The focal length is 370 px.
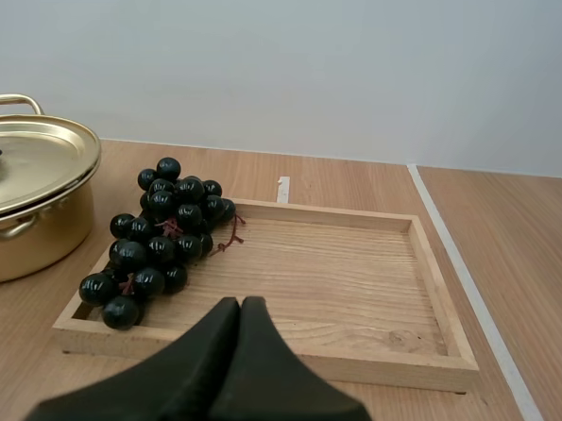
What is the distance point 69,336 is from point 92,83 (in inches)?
13.31

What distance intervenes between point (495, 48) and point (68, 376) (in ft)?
1.612

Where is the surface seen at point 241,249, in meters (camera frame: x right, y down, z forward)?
(-0.034, 0.034, 0.317)

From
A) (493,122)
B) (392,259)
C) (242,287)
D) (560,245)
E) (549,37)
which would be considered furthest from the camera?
(493,122)

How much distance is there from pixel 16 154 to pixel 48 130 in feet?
0.198

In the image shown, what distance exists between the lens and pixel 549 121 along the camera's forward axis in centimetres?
44.0

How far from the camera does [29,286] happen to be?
11.08 inches

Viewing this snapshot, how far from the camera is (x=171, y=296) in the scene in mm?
270

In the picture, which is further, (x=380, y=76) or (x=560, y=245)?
(x=380, y=76)

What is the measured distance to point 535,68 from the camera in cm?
40.6

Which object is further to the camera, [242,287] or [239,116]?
[239,116]

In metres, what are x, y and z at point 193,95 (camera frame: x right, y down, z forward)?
(-0.108, -0.141, 0.451)

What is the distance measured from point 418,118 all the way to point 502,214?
0.148m

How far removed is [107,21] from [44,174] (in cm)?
22.3

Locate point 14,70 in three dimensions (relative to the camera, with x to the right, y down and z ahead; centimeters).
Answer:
(-32.5, -17.1, 44.8)

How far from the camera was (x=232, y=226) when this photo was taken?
340 millimetres

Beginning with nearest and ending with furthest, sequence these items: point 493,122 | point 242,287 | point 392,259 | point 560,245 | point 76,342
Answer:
1. point 76,342
2. point 242,287
3. point 392,259
4. point 560,245
5. point 493,122

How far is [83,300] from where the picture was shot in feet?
0.740

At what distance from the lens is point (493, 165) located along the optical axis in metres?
0.478

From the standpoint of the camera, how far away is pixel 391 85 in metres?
0.427

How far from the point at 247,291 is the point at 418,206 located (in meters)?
0.228

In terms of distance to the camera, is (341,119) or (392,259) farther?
(341,119)

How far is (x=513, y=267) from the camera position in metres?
0.331
